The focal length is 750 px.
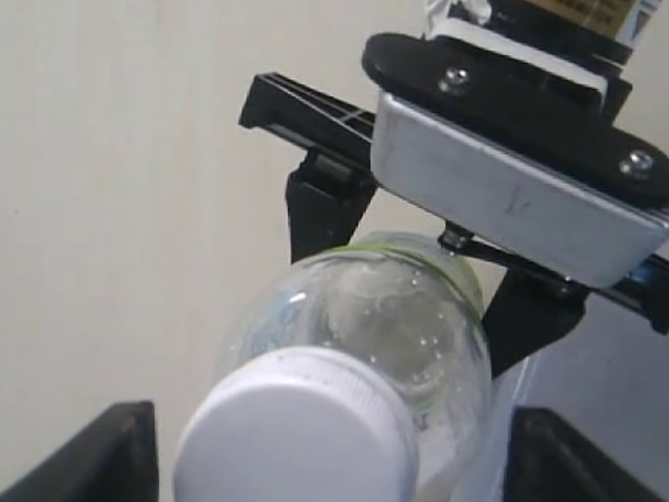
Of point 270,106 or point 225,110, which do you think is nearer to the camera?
point 270,106

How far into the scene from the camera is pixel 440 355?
15.5 centimetres

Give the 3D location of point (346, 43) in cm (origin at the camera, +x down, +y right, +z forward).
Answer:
(-10.5, 0.6, 38.5)

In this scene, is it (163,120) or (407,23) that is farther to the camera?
(163,120)

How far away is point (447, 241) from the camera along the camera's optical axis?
0.757 feet

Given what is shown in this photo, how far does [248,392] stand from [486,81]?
3.76 inches

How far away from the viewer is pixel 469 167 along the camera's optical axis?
0.161m

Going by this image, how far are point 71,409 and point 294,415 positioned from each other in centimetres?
36.3

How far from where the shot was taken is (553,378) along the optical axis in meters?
0.320

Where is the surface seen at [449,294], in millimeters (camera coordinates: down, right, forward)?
(10, 26, 173)

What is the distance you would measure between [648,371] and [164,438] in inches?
9.59

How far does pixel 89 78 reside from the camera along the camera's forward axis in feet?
1.486

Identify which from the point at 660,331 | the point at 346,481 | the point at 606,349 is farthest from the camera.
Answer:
the point at 606,349

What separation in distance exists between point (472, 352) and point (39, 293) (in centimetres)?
35.1

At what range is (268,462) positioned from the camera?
0.346 ft

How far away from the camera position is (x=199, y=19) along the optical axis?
1.391 feet

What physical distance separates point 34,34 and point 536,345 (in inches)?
14.96

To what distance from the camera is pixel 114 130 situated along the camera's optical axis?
441 millimetres

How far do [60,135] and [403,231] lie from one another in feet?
0.756

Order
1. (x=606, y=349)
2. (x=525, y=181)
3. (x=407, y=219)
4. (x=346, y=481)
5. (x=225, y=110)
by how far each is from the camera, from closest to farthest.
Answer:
1. (x=346, y=481)
2. (x=525, y=181)
3. (x=606, y=349)
4. (x=407, y=219)
5. (x=225, y=110)

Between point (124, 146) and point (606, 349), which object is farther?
point (124, 146)

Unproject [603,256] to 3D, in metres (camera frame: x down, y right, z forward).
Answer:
(0.001, 0.057, 0.161)

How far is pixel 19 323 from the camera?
454 mm
